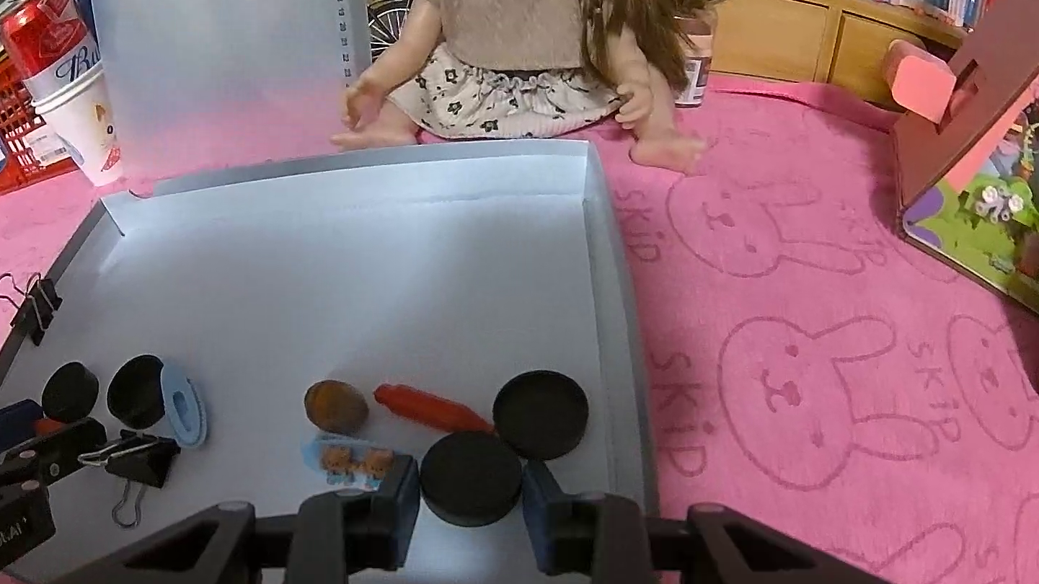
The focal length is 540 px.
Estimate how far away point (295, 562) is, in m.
0.069
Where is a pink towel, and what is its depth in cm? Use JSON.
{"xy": [836, 387], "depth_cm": 18.6}
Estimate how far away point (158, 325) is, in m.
0.240
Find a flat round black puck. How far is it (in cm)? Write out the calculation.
Pixel: (471, 477)
Endpoints: (470, 432), (470, 527)
Size in the image = 527 - 432 = 95 px
Real size ≈ 3.1 cm
Distance = focal length · real size / size in the image = 540 · 3.1 / 95 = 17.6 cm
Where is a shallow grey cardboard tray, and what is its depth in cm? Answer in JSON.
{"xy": [621, 286], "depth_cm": 18.9}
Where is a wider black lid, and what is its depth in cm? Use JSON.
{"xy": [539, 414], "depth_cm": 18.5}
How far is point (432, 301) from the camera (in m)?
0.229
